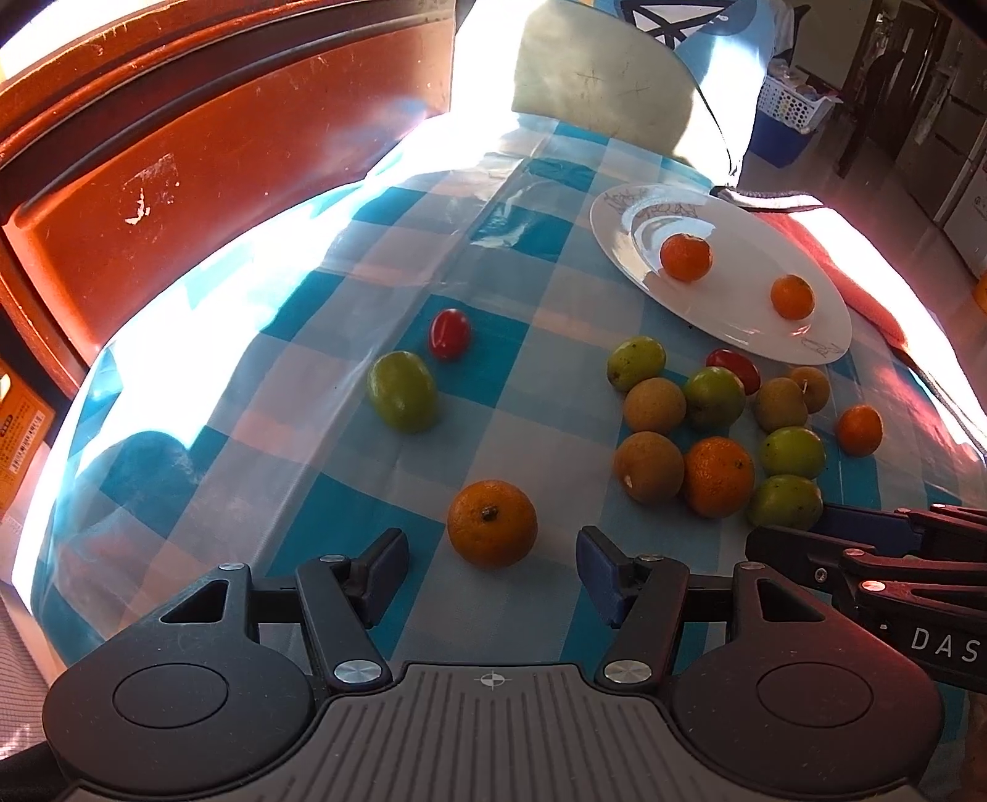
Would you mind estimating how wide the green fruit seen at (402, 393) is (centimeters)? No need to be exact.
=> approx. 3 centimeters
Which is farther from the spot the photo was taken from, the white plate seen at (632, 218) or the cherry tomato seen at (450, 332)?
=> the white plate
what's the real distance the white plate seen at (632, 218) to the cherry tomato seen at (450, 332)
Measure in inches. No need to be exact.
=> approx. 7 inches
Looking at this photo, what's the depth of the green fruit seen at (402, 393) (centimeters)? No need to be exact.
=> approx. 18 centimeters
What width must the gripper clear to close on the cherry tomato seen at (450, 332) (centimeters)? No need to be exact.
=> approx. 2 centimeters
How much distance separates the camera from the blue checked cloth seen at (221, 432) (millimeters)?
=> approx. 184 millimeters
